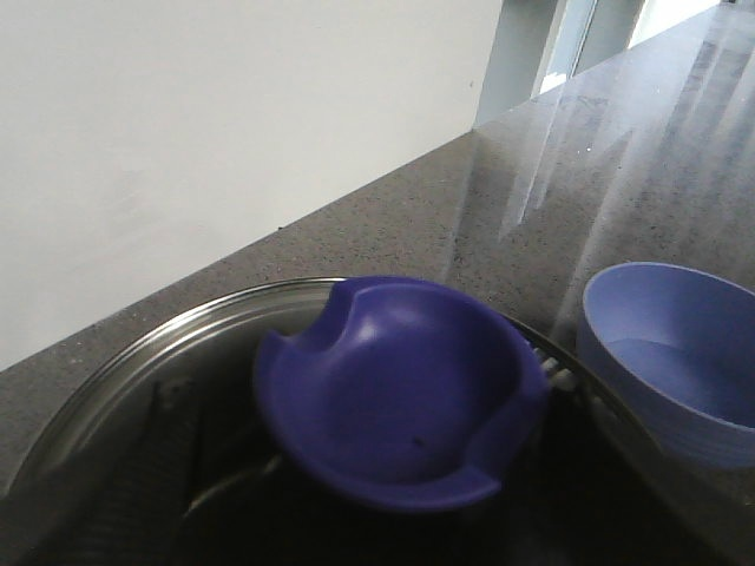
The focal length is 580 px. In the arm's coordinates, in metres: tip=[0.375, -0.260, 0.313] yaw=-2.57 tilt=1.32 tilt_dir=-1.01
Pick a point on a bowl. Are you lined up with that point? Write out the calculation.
Bowl: at (407, 397)
Where the gripper would land, going straight down: (374, 439)
Error right in the image ≈ 0.008 m
Error up in the image ≈ 0.012 m
Image right, in the arm's axes = (cos(yaw), sin(yaw)) = (cos(-2.57), sin(-2.57)) = (-0.841, -0.541)
Image up, in the arm's axes = (-sin(yaw), cos(yaw)) = (0.541, -0.841)
Move = error right × image right + error up × image up = 0.008 × (-0.841, -0.541) + 0.012 × (0.541, -0.841) = (0.000, -0.014) m
Goal = tip + move = (0.375, -0.260) + (0.000, -0.014) = (0.375, -0.274) m
Length of the move = √(0.000² + (-0.014)²) = 0.014 m
Lined up (within 0.02 m)? 0.014 < 0.02, so yes
